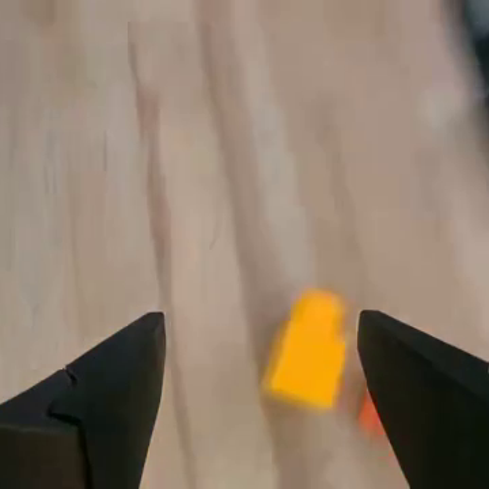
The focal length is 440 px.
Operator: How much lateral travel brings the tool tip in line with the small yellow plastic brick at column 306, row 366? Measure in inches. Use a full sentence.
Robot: The left/right displacement of the small yellow plastic brick at column 306, row 366 relative to the tool tip is 1.3 in right.
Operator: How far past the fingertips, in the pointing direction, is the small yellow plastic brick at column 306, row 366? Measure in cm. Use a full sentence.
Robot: Moving straight along its axis, the tool tip reaches the level of the small yellow plastic brick at column 306, row 366 after 9.2 cm.
